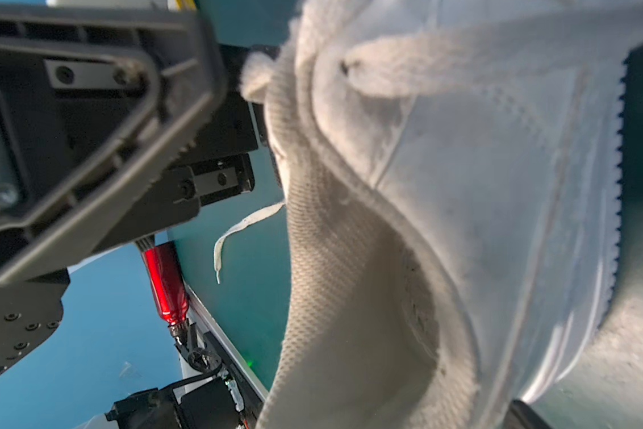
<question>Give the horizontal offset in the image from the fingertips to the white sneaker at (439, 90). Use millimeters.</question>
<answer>Right: 19 millimeters</answer>
